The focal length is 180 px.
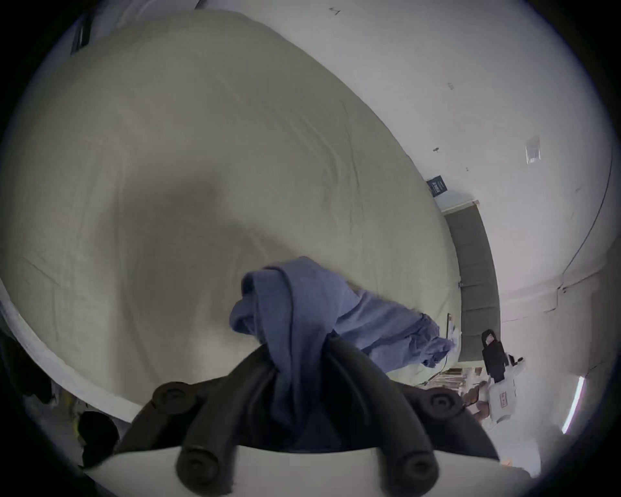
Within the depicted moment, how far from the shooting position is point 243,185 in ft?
0.685

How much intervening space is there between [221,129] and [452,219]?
156.9 centimetres

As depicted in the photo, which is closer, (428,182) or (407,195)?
(407,195)

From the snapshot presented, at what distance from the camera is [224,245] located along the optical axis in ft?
0.591

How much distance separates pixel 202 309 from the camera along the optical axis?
151 mm

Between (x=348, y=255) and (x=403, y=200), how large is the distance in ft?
1.331

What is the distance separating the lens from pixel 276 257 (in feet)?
0.714

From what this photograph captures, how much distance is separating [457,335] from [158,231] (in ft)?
4.066

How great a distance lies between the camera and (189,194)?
165 millimetres

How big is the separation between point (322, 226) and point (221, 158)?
173 mm

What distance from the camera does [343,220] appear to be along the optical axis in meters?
0.309

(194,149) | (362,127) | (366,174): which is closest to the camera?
(194,149)

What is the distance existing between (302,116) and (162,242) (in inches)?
13.62

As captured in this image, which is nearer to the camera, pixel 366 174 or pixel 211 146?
pixel 211 146

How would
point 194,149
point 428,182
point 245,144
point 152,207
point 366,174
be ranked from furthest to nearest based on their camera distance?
point 428,182 > point 366,174 > point 245,144 > point 194,149 > point 152,207

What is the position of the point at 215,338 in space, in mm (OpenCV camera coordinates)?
(-94, 88, 150)

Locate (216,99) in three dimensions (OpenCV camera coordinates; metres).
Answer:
(-0.149, -0.236, 0.198)

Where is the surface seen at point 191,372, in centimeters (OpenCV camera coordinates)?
(-11.3, 11.7, 12.4)

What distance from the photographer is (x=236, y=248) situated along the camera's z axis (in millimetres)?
189

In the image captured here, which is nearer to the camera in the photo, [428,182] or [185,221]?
[185,221]

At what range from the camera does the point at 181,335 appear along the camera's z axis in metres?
0.130

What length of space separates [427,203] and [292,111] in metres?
0.880

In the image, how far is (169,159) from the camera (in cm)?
15.4
